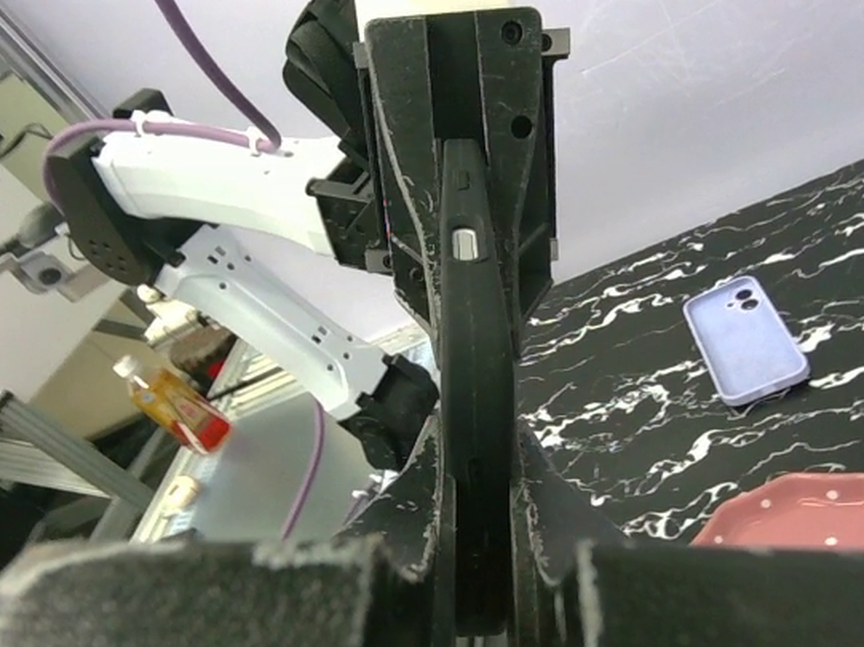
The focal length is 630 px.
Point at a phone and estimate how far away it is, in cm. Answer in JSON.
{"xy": [753, 357], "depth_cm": 55.9}
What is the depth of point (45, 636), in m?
0.03
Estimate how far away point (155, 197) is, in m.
0.42
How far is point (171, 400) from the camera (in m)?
0.91
